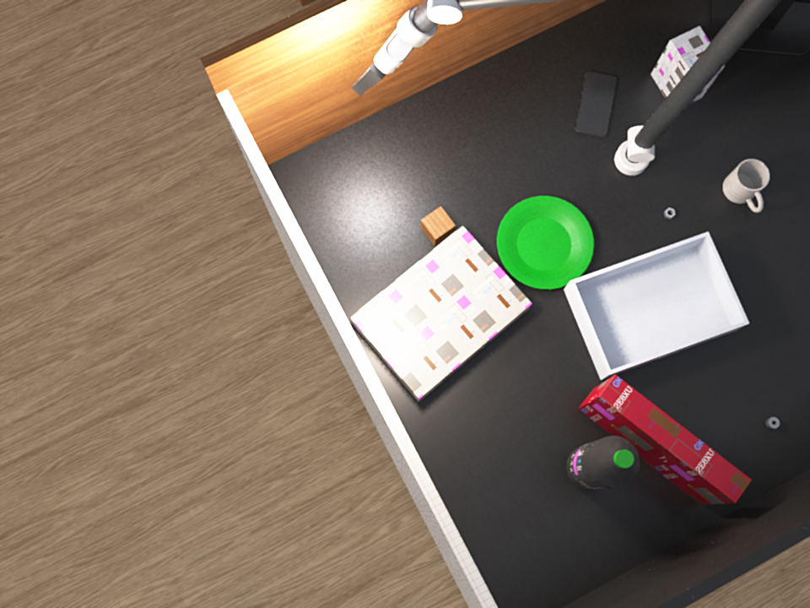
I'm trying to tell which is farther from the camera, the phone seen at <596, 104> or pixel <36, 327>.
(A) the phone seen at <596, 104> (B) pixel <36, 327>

B

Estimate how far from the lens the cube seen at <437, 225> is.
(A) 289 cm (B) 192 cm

B

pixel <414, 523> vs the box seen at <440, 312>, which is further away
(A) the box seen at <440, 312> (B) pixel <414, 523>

B

